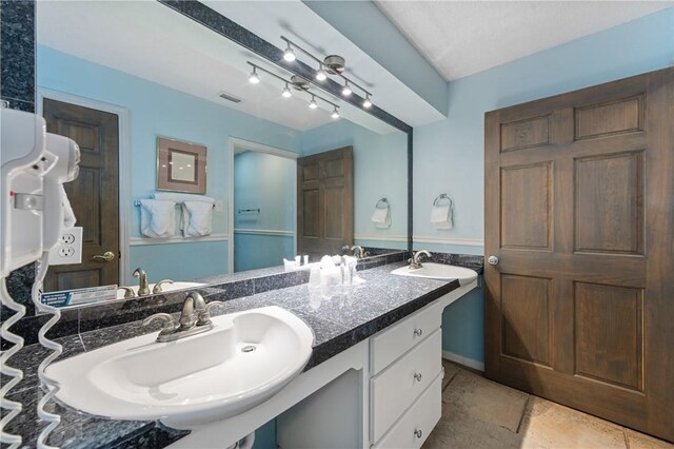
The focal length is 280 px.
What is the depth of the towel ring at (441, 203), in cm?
226.8
